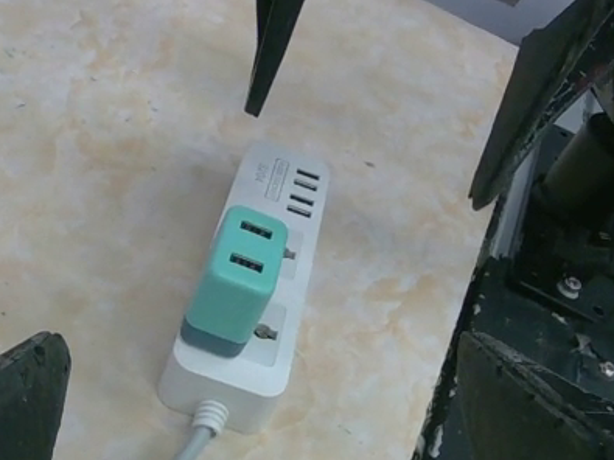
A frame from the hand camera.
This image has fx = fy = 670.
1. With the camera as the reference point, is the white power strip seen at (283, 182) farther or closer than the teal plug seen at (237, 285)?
Farther.
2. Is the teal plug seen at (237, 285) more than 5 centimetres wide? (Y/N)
N.
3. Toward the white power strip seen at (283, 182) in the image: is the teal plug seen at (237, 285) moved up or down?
Up.
